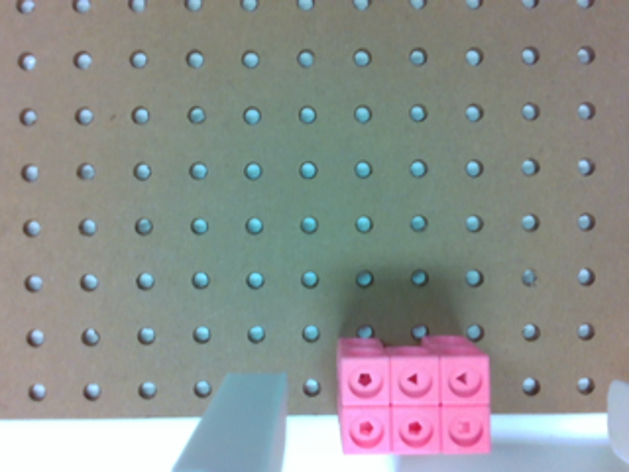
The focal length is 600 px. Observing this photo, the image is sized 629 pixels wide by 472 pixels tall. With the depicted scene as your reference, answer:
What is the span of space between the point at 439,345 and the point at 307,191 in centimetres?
9.0

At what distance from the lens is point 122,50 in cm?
27.5

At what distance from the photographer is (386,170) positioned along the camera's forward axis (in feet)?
0.91

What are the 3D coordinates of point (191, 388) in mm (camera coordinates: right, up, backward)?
(-57, -71, -280)

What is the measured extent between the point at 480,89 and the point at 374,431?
157 mm

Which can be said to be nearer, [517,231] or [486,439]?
[486,439]

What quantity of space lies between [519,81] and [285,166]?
4.45 inches

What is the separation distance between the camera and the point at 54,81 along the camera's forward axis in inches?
10.84

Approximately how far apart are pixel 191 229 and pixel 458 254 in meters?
0.12

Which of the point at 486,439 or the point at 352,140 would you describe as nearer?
the point at 486,439

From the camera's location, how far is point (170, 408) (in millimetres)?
280

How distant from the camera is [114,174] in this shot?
27.6cm

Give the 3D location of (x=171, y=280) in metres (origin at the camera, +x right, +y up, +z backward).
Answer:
(-0.066, -0.021, -0.278)

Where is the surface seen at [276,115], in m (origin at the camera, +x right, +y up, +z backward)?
(-0.018, 0.055, -0.276)

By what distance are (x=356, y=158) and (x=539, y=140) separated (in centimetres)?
8.4

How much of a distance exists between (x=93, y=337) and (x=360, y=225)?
133mm

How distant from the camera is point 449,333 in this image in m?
0.28

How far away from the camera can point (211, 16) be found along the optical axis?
0.27 metres

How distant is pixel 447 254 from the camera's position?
0.28 meters

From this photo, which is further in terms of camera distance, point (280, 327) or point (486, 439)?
point (280, 327)

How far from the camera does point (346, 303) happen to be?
0.28 m
